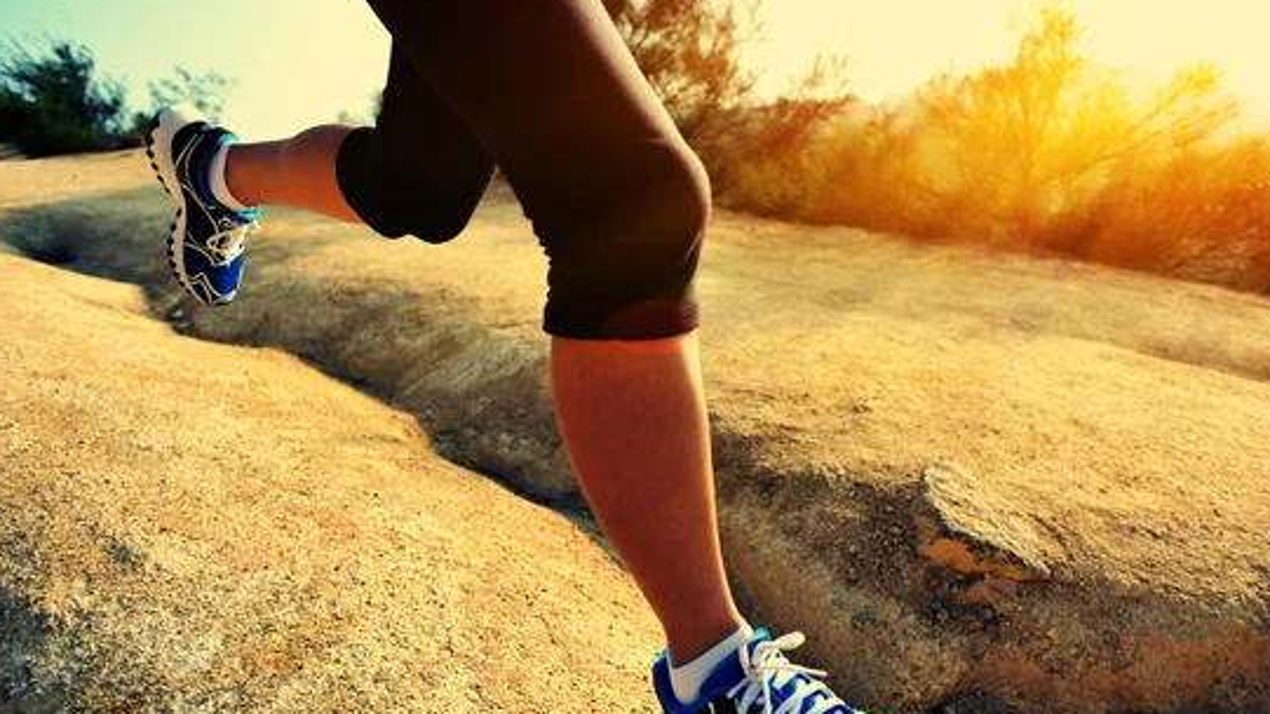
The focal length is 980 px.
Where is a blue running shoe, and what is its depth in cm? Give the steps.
Pixel: (198, 207)
Edge pixels: (174, 106), (221, 304)
Apparent size = sqrt((221 - 174)**2 + (304 - 106)**2) = 204 px
Physical size ~ 25.9 cm
Depth = focal length * physical size / apparent size = 980 * 25.9 / 204 = 124.4 cm
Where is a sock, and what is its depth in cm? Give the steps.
Pixel: (705, 665)
Edge pixels: (672, 689), (750, 628)
Apparent size = sqrt((750 - 672)**2 + (689 - 628)**2) = 99 px
Physical size ~ 7.4 cm
Depth = focal length * physical size / apparent size = 980 * 7.4 / 99 = 73.3 cm
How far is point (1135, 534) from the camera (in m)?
1.283
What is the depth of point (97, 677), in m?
0.853
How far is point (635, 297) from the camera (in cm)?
69.1
